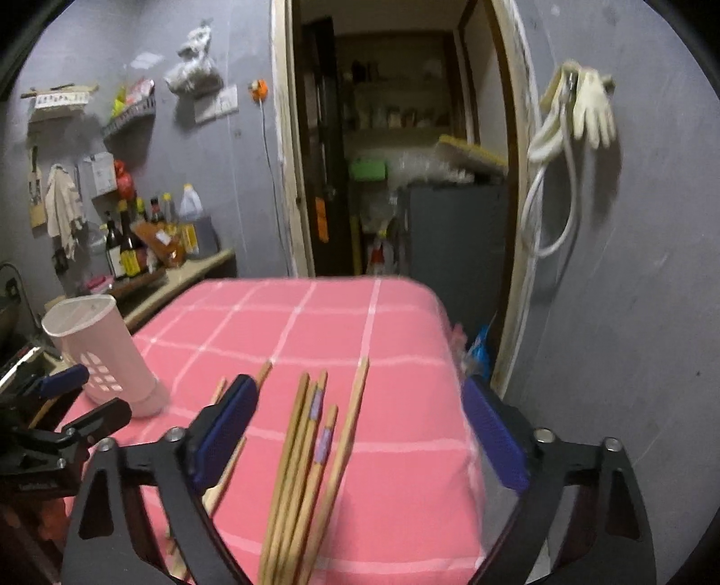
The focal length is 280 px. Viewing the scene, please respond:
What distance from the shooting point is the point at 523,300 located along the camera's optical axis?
0.797 meters

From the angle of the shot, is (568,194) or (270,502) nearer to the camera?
(270,502)

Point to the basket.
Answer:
(104, 351)

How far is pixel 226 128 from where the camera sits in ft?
2.215

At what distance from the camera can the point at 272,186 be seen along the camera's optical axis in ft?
2.476

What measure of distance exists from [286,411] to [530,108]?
3.013 feet

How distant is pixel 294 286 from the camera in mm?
476

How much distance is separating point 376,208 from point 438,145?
93.6cm

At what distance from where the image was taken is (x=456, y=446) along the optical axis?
19.2 cm

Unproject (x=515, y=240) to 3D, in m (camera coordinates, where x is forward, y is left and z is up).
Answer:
(0.771, -0.509, 0.192)

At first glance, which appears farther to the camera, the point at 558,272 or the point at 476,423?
the point at 558,272

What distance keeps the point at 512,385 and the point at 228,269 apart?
1.158 meters

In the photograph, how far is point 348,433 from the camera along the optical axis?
213 mm

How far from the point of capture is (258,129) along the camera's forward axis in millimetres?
676

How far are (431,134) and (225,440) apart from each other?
213.5 cm

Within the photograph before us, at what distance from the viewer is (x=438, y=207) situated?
1.062m

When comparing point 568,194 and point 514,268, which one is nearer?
point 568,194

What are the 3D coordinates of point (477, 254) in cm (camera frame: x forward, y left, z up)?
(112.7, -52.9, 20.6)
